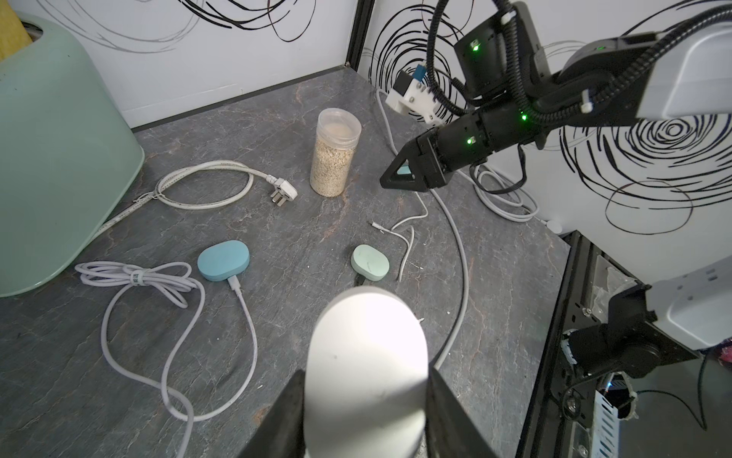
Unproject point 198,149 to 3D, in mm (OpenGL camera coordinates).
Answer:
(-278, 127, -428)

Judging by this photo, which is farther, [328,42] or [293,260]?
[328,42]

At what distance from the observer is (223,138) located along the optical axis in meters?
0.457

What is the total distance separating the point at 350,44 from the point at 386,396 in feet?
2.711

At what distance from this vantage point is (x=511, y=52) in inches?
10.01

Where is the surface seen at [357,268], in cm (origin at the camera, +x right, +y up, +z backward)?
(-1.0, -5.3, -38.4)

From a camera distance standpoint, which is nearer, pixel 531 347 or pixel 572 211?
pixel 531 347

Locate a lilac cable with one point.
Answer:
(158,285)

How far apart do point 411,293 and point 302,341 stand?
177 mm

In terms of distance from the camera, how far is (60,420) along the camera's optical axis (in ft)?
0.770

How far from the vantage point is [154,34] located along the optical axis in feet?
1.285

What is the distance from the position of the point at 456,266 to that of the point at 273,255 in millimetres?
310

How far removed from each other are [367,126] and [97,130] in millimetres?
454

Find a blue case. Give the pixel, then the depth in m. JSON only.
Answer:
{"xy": [223, 260], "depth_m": 0.324}

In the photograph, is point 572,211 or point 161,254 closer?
point 161,254

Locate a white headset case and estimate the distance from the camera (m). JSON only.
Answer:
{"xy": [368, 341], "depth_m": 0.081}

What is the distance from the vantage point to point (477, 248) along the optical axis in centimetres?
49.7

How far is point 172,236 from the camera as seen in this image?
0.346 meters

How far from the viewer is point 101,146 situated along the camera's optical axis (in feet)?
0.969

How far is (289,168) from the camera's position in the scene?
465mm
